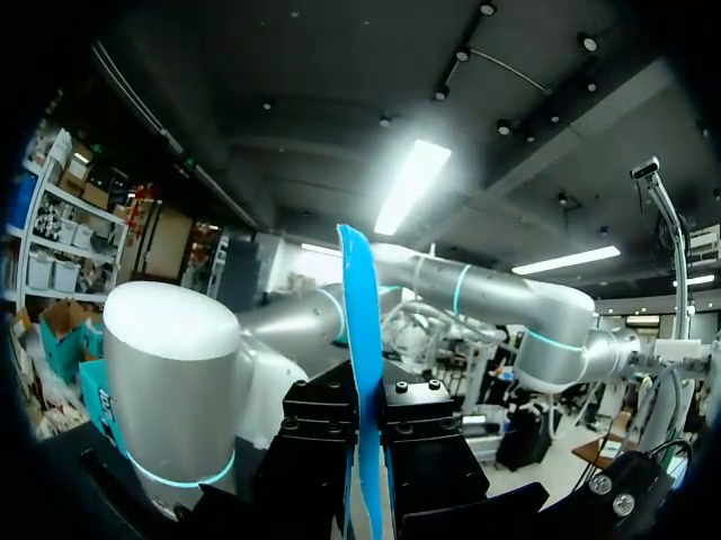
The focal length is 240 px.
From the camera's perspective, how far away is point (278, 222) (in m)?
4.32

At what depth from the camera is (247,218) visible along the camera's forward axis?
153.31 inches

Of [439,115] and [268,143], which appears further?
[268,143]

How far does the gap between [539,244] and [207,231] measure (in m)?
5.58

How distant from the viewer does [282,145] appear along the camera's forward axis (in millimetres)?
2497

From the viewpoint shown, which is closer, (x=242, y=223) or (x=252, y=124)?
(x=252, y=124)

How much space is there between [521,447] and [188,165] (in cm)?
482.7

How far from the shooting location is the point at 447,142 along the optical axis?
1987mm

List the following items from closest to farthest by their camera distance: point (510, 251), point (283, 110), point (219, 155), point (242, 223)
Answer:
point (283, 110) < point (219, 155) < point (510, 251) < point (242, 223)

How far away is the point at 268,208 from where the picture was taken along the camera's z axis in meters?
3.94

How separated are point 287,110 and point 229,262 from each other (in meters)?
1.70

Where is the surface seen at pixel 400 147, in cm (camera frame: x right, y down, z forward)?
(36.1, -136.7, 226.0)

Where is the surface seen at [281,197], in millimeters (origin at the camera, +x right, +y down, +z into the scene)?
(-1510, -1392, 3861)

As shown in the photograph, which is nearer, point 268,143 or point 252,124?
point 252,124

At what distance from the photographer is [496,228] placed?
10.031 feet

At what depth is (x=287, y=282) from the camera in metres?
4.32

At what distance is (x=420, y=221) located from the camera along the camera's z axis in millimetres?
3565

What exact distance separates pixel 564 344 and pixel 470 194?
257.1 cm

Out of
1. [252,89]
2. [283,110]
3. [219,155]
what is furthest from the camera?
[219,155]

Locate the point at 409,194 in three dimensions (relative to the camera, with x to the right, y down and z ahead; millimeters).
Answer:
(430, -823, 2264)

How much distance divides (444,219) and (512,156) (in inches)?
58.32

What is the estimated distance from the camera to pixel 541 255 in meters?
3.24

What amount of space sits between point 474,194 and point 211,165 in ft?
11.23
